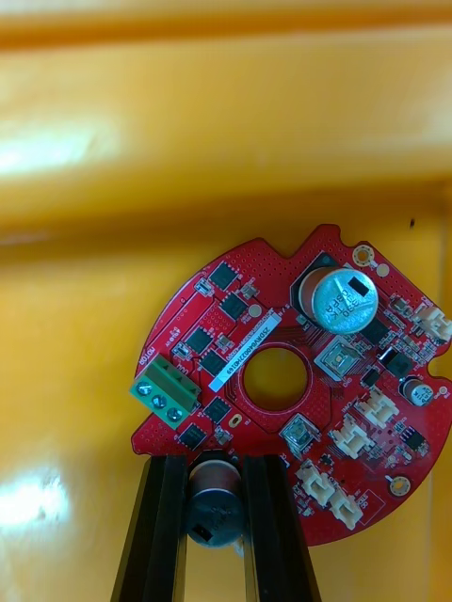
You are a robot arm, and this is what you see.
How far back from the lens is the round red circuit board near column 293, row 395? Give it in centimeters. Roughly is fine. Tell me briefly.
Roughly 11 centimetres from the viewpoint.

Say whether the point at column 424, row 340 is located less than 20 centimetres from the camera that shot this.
Yep.

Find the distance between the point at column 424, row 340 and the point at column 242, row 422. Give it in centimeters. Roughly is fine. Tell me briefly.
Roughly 6 centimetres in a straight line.

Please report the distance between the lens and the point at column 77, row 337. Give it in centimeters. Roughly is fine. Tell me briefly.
10 centimetres or so.

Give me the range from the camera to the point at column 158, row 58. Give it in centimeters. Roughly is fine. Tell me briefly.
Approximately 9 centimetres.

